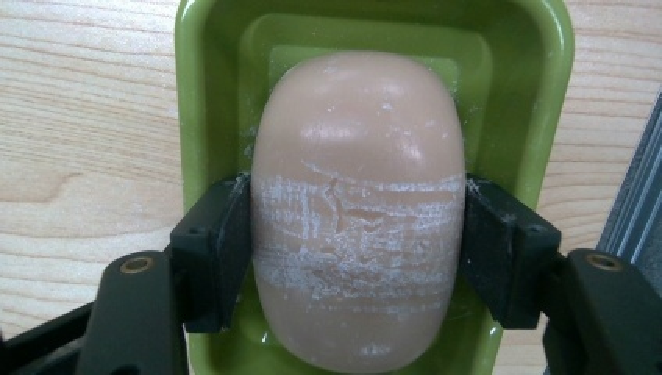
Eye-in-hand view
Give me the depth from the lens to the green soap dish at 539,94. 3.2 in.
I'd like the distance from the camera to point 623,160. 4.7 in.
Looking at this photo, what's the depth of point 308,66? 3.0 in.
